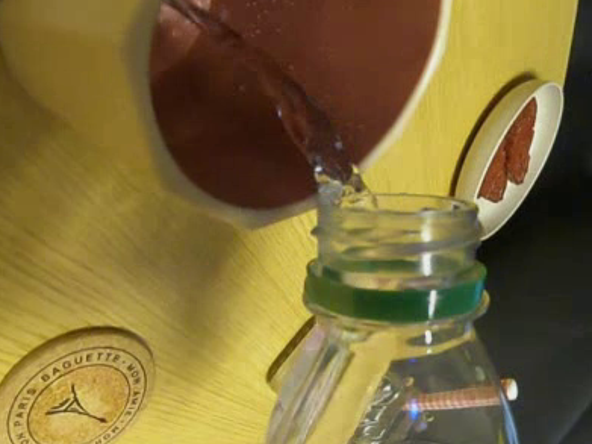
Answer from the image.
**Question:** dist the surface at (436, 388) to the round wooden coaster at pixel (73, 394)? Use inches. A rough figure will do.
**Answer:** 8 inches

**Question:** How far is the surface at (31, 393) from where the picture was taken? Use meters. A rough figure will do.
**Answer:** 0.20 meters

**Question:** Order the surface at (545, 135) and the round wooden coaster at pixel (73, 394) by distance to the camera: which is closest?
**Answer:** The round wooden coaster at pixel (73, 394)

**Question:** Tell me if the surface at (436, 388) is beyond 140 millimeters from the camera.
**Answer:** No

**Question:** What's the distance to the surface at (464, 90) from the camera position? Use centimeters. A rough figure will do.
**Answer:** 37 centimeters

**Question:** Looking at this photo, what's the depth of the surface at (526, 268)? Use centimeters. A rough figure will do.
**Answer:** 60 centimeters

